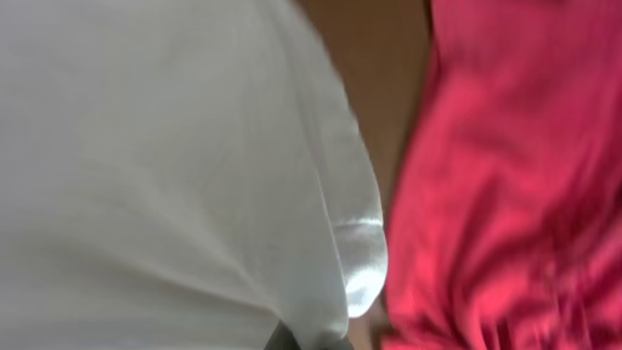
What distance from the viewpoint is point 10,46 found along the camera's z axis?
0.29 meters

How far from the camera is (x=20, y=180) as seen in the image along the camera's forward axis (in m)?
0.30

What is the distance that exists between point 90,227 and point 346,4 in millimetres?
268

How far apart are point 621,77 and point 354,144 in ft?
0.72

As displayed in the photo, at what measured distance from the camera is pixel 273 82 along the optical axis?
317mm

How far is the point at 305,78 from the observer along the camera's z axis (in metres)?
0.32

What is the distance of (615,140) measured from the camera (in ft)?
1.05

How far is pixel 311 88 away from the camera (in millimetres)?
323

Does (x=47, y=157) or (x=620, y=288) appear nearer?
(x=47, y=157)

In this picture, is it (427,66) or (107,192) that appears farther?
(427,66)

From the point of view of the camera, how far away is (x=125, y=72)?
0.30 metres

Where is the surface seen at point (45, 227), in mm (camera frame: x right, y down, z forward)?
(-203, 40, 296)

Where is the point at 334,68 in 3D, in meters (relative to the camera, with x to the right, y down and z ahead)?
(0.019, -0.087, 0.329)

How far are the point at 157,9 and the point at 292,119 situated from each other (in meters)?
0.13

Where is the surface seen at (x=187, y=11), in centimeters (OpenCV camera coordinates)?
(-9.5, -12.5, 30.6)

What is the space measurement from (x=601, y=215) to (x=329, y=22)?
270 mm

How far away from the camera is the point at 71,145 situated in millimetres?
301

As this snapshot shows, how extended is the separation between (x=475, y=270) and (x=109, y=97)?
327 mm

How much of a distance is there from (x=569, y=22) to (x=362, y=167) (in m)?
0.20

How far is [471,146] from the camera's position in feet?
1.09
